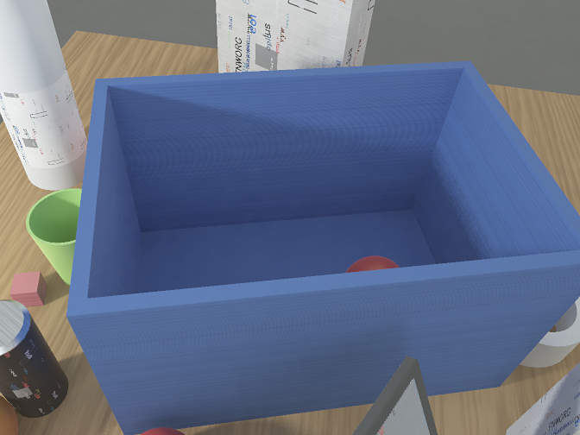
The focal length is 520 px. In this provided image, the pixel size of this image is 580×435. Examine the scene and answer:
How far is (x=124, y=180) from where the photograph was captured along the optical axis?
1.796 feet

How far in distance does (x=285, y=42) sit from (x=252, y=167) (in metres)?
0.18

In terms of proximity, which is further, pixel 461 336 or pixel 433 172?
pixel 433 172

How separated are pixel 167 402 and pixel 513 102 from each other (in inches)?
29.16

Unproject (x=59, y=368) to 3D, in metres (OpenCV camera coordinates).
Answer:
(-0.219, 0.144, 0.492)

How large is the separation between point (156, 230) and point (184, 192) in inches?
3.03

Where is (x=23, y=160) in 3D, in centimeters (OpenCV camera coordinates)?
(-34.2, -7.3, 66.2)

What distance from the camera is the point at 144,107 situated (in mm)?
513

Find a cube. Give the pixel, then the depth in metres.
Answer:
(28,289), 0.556 metres

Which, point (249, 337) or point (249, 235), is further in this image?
point (249, 235)

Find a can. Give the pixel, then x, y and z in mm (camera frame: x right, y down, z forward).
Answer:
(15, 357), at (-220, 112, 412)

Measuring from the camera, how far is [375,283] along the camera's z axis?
36.0cm

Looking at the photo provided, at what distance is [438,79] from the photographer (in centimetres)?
55.1

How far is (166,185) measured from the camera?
1.957ft

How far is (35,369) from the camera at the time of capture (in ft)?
1.45

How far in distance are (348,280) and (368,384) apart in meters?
0.18

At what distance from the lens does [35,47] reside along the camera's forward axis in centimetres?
54.9

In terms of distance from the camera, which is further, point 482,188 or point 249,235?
point 249,235

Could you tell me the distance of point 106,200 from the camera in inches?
17.05
